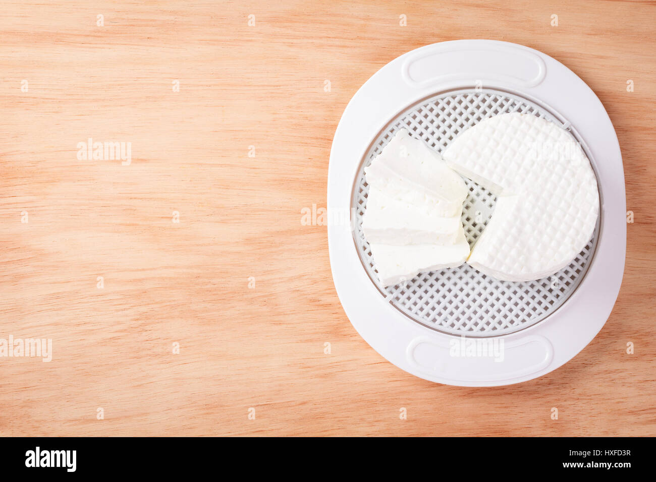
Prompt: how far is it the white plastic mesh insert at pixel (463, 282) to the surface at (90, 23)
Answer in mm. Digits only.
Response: 346

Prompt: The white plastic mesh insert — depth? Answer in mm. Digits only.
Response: 358

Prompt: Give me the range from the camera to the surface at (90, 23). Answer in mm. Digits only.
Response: 400

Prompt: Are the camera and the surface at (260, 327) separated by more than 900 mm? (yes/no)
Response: no

